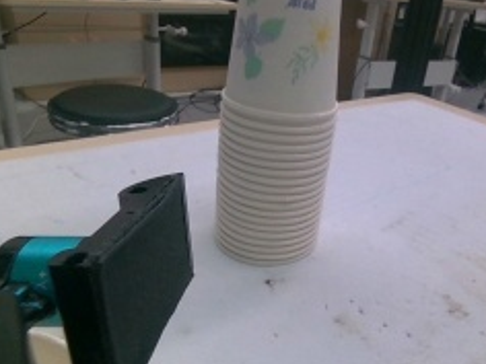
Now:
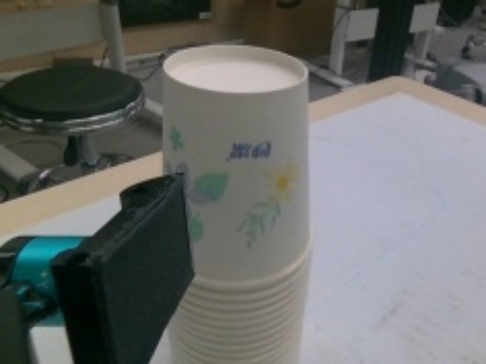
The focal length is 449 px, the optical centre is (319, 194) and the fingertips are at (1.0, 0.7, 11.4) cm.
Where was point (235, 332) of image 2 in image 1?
[273, 164]
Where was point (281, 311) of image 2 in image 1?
[313, 154]
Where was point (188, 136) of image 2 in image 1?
out of view
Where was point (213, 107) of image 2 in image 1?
out of view
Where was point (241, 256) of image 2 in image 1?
[287, 89]
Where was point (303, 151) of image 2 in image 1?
[336, 17]
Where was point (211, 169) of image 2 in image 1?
[273, 15]
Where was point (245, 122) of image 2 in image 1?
out of view
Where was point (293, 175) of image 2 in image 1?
[328, 35]
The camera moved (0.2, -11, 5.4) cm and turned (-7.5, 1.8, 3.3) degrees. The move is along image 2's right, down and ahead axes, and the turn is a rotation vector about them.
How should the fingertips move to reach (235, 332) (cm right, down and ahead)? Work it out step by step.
Match in image 1: (273, 164)
Lens distortion: small
With the camera's turn undone = (273, 164) rotated by (7.5, -1.8, -3.3) degrees = (254, 107)
Parallax in y = 107 − 332 = -225 px
Pixels from centre = 107 − 194 = -87 px
Depth = (focal length × move down − pixels from centre × move ahead) / parallax = (449 × (-11) − (-87) × 5.4) / (-225) = (-4939 − (-469.8)) / (-225) = -4469.2 / (-225) = 19.9 cm
Right of the camera = (x − centre x) × depth / focal length = (235 − 319) × 19.9 / 449 = -3.7 cm
Down from the camera = (y − centre y) × depth / focal length = (332 − 194) × 19.9 / 449 = 6.1 cm
From the fingertips = (right, down, depth) − fingertips = (-3.7, 6.1, 19.9) − (1.0, 0.7, 11.4) = (-4.7, 5.4, 8.5) cm
If I closed now, would that point be between the fingertips? no
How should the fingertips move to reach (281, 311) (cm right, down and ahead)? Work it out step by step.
Match in image 1: (313, 154)
Lens distortion: small
With the camera's turn undone = (313, 154) rotated by (7.5, -1.8, -3.3) degrees = (295, 95)
Parallax in y = 95 − 311 = -216 px
Pixels from centre = 95 − 194 = -99 px
Depth = (focal length × move down − pixels from centre × move ahead) / parallax = (449 × (-11) − (-99) × 5.4) / (-216) = (-4939 − (-534.6)) / (-216) = -4404.4 / (-216) = 20.4 cm
Right of the camera = (x − centre x) × depth / focal length = (281 − 319) × 20.4 / 449 = -1.7 cm
Down from the camera = (y − centre y) × depth / focal length = (311 − 194) × 20.4 / 449 = 5.3 cm
From the fingertips = (right, down, depth) − fingertips = (-1.7, 5.3, 20.4) − (1.0, 0.7, 11.4) = (-2.7, 4.6, 9.0) cm
If I closed now, would that point be between the fingertips? no
